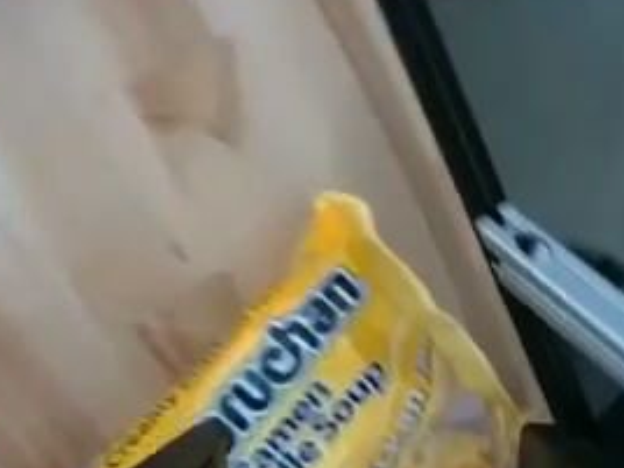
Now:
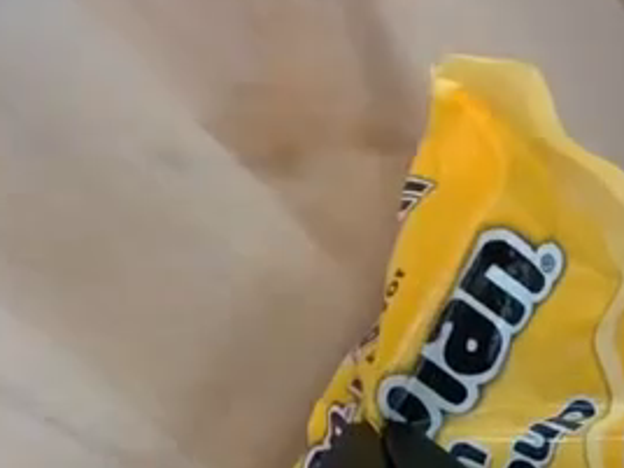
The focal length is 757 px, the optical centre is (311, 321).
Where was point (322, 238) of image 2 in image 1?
[173, 174]
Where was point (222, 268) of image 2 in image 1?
[111, 168]
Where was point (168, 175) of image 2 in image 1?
[96, 106]
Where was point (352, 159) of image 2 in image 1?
[201, 137]
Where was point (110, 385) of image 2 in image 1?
[27, 209]
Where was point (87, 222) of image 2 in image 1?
[44, 113]
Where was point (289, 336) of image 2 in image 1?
[140, 223]
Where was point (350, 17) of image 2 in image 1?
[217, 63]
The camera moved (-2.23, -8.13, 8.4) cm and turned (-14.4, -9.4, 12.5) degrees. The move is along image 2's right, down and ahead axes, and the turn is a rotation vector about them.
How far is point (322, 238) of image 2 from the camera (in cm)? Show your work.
Match in image 1: (173, 174)
Lens distortion: small
Corrected for the turn = (173, 174) rotated by (14.4, 9.4, -12.5) degrees = (241, -9)
Shift in y = -9 - 238 = -247 px
Pixels from centre = -9 - 321 = -330 px
Depth = (focal length × move down - pixels from centre × move ahead) / shift = (757 × (-8.13) - (-330) × 8.4) / (-247) = (-6154.41 - (-2772)) / (-247) = -3382.41 / (-247) = 13.7 cm
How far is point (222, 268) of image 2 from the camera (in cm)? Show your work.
Match in image 1: (111, 168)
Lens distortion: small
Corrected for the turn = (111, 168) rotated by (14.4, 9.4, -12.5) degrees = (178, 3)
Shift in y = 3 - 268 = -265 px
Pixels from centre = 3 - 321 = -318 px
Depth = (focal length × move down - pixels from centre × move ahead) / shift = (757 × (-8.13) - (-318) × 8.4) / (-265) = (-6154.41 - (-2671.2)) / (-265) = -3483.21 / (-265) = 13.1 cm
